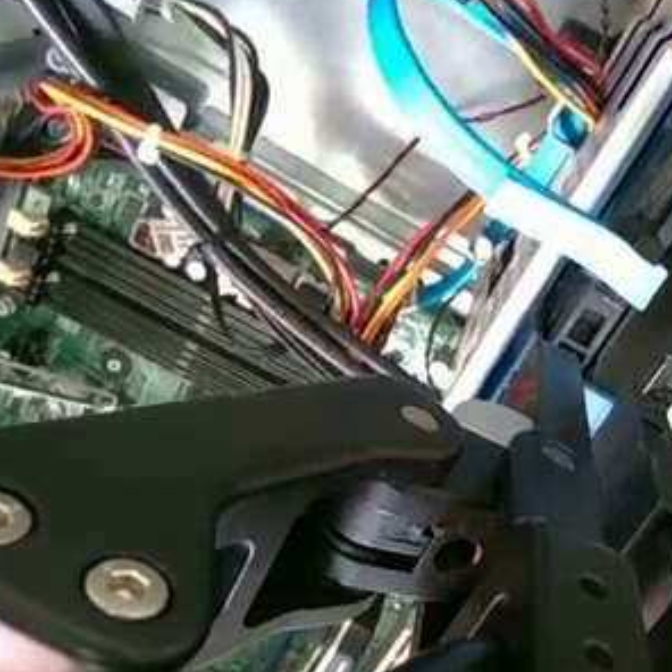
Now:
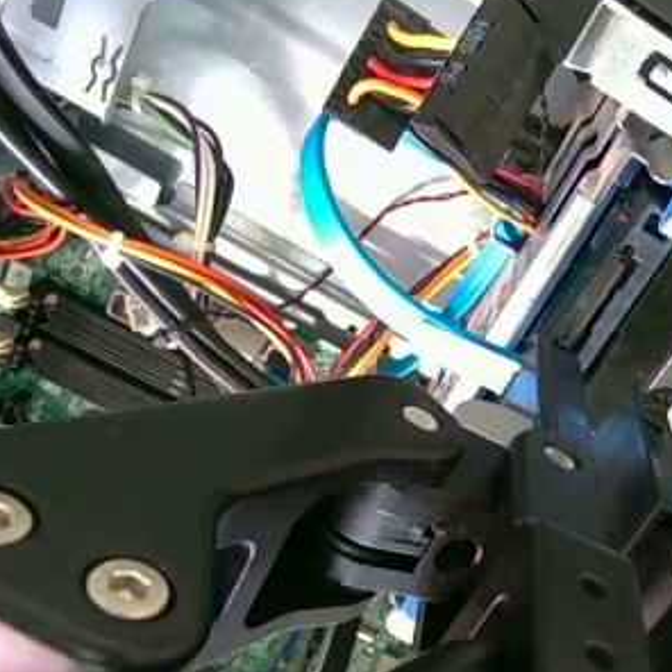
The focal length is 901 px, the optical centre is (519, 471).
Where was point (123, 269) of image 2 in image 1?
[157, 171]
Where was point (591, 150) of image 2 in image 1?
[661, 31]
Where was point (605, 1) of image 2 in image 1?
out of view
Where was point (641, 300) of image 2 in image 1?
out of view
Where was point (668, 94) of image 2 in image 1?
out of view
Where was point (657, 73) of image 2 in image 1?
out of view
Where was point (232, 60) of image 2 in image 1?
out of view
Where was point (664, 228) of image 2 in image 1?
out of view
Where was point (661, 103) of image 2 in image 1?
out of view
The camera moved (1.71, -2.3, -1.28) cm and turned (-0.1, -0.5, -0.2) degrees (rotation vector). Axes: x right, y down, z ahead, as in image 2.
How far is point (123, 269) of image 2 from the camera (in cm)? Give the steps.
In image 1: (157, 171)
Lens distortion: small
Without the rotation = (157, 171) rotated by (0.1, 0.5, 0.2) degrees = (167, 169)
Disparity in y = 169 - 269 = -100 px
Pixels from centre = 169 - 471 = -302 px
Depth = (focal length * move down - pixels from centre * move ahead) / disparity = (901 * (-2.3) - (-302) * (-1.28)) / (-100) = (-2072.3 - 386.56) / (-100) = -2458.86 / (-100) = 24.6 cm
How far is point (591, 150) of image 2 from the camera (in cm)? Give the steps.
In image 1: (661, 31)
Lens distortion: small
Without the rotation = (661, 31) rotated by (0.1, 0.5, 0.2) degrees = (671, 29)
Disparity in y = 29 - 150 = -121 px
Pixels from centre = 29 - 471 = -442 px
Depth = (focal length * move down - pixels from centre * move ahead) / disparity = (901 * (-2.3) - (-442) * (-1.28)) / (-121) = (-2072.3 - 565.76) / (-121) = -2638.06 / (-121) = 21.8 cm
